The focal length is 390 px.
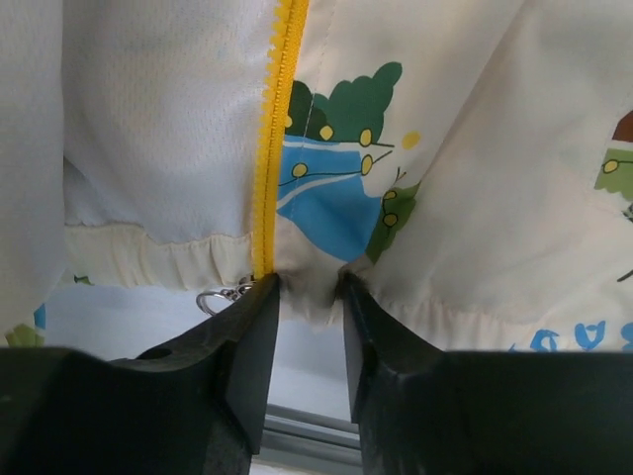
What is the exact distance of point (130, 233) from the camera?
5.43 inches

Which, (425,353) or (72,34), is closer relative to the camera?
(425,353)

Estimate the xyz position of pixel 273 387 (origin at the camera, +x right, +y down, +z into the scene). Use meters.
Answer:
(-0.025, 0.073, 0.184)

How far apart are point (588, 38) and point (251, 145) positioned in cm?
9.7

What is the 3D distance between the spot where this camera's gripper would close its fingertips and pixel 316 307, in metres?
0.009

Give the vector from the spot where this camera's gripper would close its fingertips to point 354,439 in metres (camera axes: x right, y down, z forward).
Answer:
(0.021, 0.090, 0.056)

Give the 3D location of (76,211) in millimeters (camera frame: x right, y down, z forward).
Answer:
(-87, -8, 135)

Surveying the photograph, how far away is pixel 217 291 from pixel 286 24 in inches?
3.89

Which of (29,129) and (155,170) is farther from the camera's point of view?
(155,170)

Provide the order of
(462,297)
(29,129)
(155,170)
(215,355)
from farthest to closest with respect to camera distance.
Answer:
(462,297), (155,170), (29,129), (215,355)

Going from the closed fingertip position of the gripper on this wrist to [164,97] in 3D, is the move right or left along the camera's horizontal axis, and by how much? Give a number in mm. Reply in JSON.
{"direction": "left", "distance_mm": 41}

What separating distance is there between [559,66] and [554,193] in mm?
38

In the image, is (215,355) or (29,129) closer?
(215,355)

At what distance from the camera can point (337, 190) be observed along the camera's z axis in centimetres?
12.1

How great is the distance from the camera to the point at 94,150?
12.2cm

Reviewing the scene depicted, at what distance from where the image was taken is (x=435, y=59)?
10.3 centimetres

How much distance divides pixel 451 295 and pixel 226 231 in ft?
0.276

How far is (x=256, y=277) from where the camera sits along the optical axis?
14.1cm

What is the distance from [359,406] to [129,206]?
99mm

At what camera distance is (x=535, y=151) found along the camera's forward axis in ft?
0.384

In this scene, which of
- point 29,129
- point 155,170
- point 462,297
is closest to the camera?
point 29,129

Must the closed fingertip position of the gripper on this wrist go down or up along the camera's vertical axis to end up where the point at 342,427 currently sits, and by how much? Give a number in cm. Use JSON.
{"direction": "down", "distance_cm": 7.9}

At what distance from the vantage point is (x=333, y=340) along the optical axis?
0.552 ft

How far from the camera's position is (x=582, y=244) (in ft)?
0.425

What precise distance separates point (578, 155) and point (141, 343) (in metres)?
0.186

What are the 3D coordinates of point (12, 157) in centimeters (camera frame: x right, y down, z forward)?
(-8.0, -2.0, 9.8)

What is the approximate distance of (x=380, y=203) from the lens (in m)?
0.124
